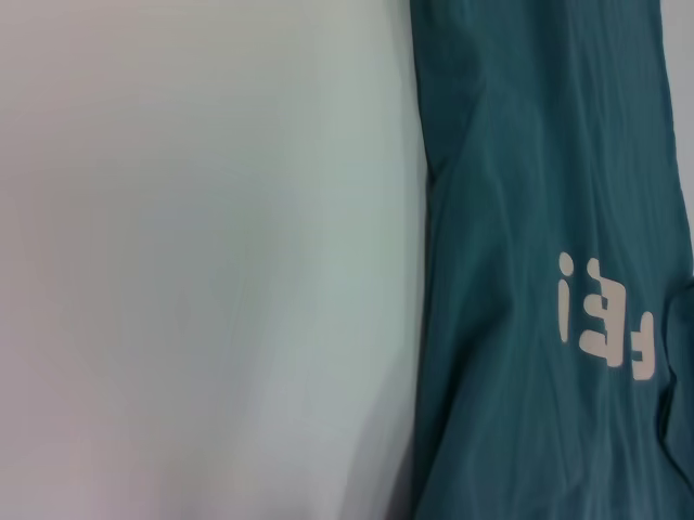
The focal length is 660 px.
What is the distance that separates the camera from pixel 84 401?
0.137 meters

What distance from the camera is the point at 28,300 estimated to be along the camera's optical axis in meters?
0.131

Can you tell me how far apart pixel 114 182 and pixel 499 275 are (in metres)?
0.165

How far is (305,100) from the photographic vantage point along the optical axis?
20.8 centimetres

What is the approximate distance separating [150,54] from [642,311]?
1.345 ft

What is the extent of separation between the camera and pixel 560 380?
1.054 feet

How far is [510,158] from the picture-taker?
0.287 m

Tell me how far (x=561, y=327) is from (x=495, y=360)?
107 millimetres

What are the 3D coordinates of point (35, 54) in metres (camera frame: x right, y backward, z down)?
(-0.064, -0.140, -0.044)

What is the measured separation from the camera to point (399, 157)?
249mm

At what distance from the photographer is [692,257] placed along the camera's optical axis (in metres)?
0.628

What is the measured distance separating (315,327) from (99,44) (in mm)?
95

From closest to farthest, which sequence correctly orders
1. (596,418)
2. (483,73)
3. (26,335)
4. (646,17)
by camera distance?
(26,335) < (483,73) < (596,418) < (646,17)

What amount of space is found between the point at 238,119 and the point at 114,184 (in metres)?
0.046

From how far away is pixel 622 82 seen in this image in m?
0.544

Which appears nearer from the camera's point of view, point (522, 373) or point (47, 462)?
point (47, 462)

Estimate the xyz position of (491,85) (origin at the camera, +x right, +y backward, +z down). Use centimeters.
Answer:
(6.2, -27.2, -7.4)

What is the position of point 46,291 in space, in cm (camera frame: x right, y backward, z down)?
(-5.9, -13.4, 0.5)

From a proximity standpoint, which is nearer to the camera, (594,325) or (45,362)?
(45,362)

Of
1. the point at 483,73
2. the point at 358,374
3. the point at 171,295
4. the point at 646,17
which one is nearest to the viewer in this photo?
the point at 171,295

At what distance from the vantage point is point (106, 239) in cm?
14.6

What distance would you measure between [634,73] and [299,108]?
0.481 metres

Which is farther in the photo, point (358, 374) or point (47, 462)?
point (358, 374)
